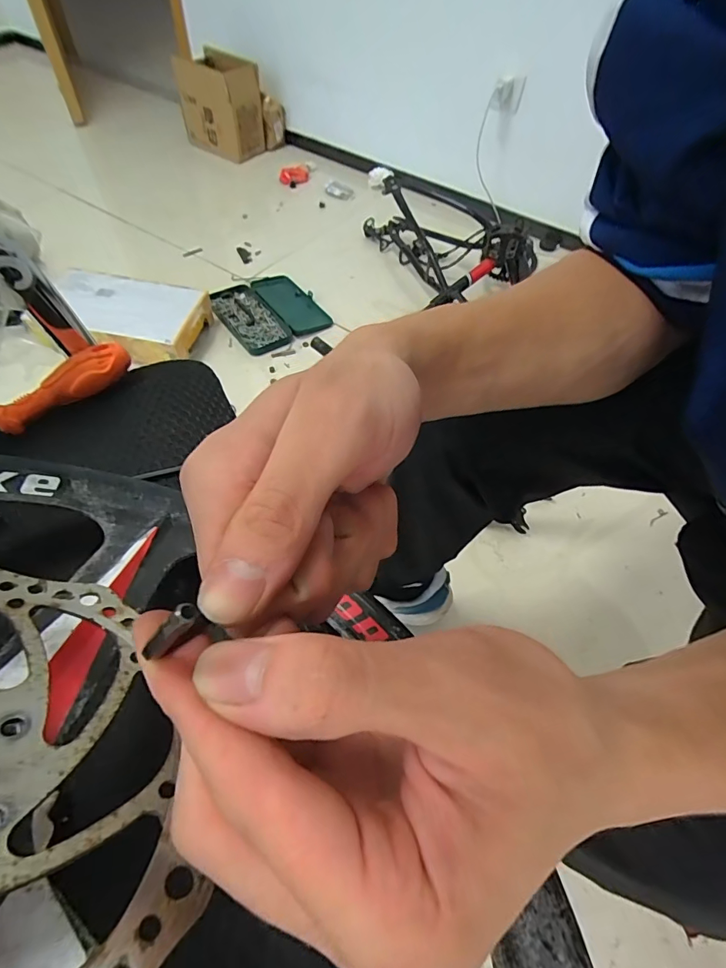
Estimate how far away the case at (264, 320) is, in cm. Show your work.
Edges: (210, 296), (333, 322)
Physical span: about 32.6 cm
Apparent span = sqrt((333 - 210)^2 + (322 - 296)^2) = 126 px
Focal length: about 450 px
Depth = focal length * physical span / apparent span = 450 * 32.6 / 126 = 116.4 cm
